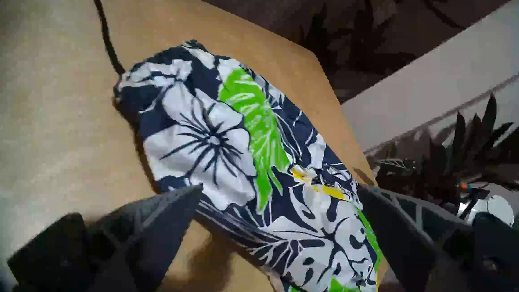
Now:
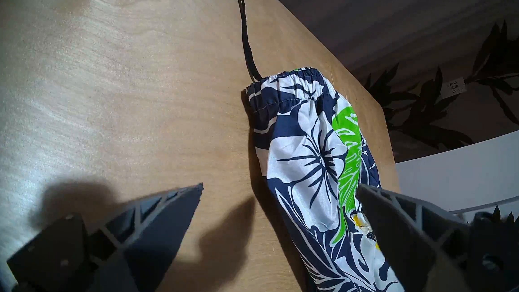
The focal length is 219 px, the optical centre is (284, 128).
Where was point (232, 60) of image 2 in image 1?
[95, 67]
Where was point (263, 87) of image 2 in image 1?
[121, 88]
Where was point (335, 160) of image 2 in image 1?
[231, 132]
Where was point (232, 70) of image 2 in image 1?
[96, 78]
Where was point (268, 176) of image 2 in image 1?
[157, 178]
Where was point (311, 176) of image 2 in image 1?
[201, 161]
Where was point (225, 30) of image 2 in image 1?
[82, 40]
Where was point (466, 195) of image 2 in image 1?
[420, 112]
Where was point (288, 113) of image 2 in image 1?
[151, 107]
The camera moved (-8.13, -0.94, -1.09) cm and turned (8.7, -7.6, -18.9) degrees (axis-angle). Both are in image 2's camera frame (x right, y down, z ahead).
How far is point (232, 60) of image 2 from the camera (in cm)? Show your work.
Match in image 1: (95, 67)
Lens distortion: too large to triangulate
Depth ~ 23.6 cm
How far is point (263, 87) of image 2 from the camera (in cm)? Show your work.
Match in image 1: (121, 88)
Lens distortion: too large to triangulate
Depth ~ 20.6 cm
